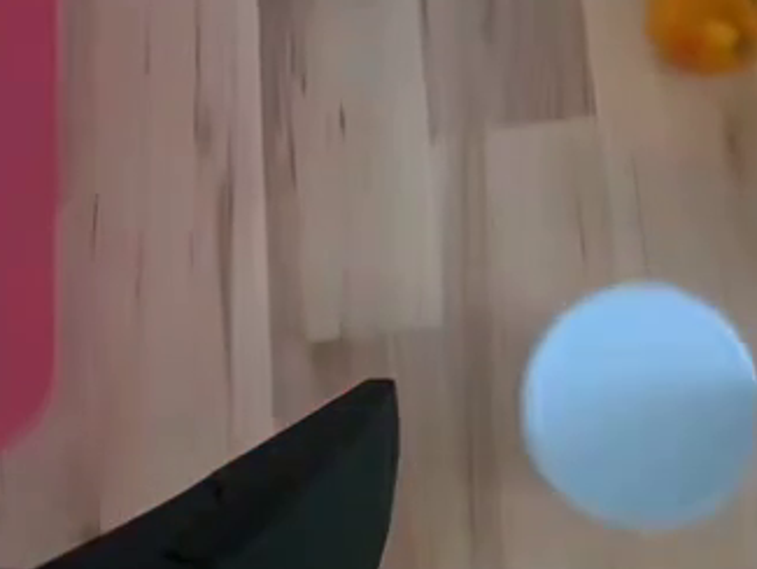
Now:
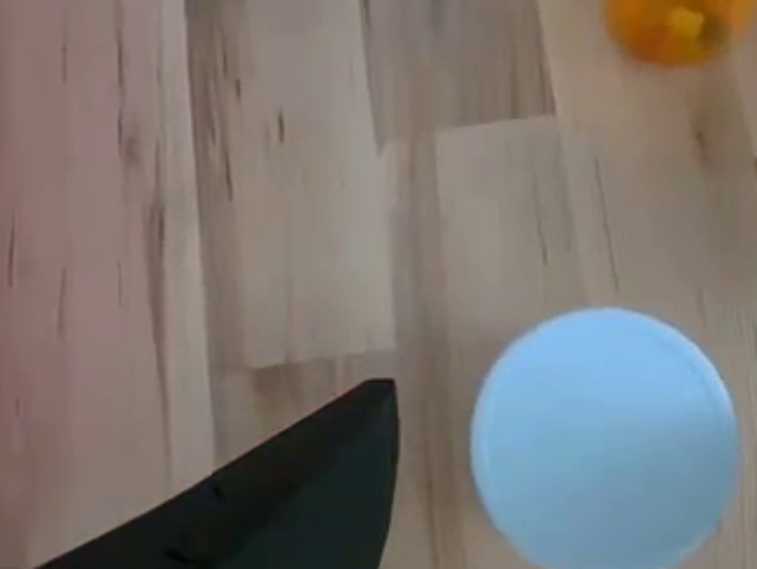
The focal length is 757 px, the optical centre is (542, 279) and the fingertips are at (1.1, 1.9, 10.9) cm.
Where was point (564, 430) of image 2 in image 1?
[611, 392]
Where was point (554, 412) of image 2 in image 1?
[603, 376]
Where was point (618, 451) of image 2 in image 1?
[658, 412]
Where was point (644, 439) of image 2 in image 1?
[681, 402]
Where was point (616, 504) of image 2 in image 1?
[655, 460]
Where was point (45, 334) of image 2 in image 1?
[123, 297]
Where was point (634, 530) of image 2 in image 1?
[671, 482]
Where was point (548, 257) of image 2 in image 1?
[586, 247]
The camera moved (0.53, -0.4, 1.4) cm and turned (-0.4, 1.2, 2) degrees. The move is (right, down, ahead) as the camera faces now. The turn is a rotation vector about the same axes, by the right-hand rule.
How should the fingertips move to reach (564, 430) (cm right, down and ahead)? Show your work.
Match in image 1: (611, 392)
Lens distortion: small
Without the rotation = (611, 392) rotated by (0.4, -1.2, -2) degrees = (599, 384)
Parallax in y = 384 - 430 = -46 px
Pixels from centre = 384 - 279 = 105 px
Depth = (focal length * move down - pixels from centre * move ahead) / parallax = (757 * (-0.4) - 105 * 1.4) / (-46) = (-302.8 - 147) / (-46) = -449.8 / (-46) = 9.8 cm
Right of the camera = (x - centre x) * depth / focal length = (564 - 542) * 9.8 / 757 = 0.3 cm
Down from the camera = (y - centre y) * depth / focal length = (430 - 279) * 9.8 / 757 = 2.0 cm
Offset = (right, down, depth) - fingertips = (0.3, 2.0, 9.8) - (1.1, 1.9, 10.9) = (-0.8, 0.1, -1.1) cm
Would the fingertips close on that exact spot? yes
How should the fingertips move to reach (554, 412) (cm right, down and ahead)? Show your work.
Match in image 1: (603, 376)
Lens distortion: small
Without the rotation = (603, 376) rotated by (0.4, -1.2, -2) degrees = (590, 369)
Parallax in y = 369 - 412 = -43 px
Pixels from centre = 369 - 279 = 90 px
Depth = (focal length * move down - pixels from centre * move ahead) / parallax = (757 * (-0.4) - 90 * 1.4) / (-43) = (-302.8 - 126) / (-43) = -428.8 / (-43) = 10.0 cm
Right of the camera = (x - centre x) * depth / focal length = (554 - 542) * 10.0 / 757 = 0.2 cm
Down from the camera = (y - centre y) * depth / focal length = (412 - 279) * 10.0 / 757 = 1.8 cm
Offset = (right, down, depth) - fingertips = (0.2, 1.8, 10.0) - (1.1, 1.9, 10.9) = (-0.9, -0.1, -0.9) cm
Would the fingertips close on that exact spot? yes
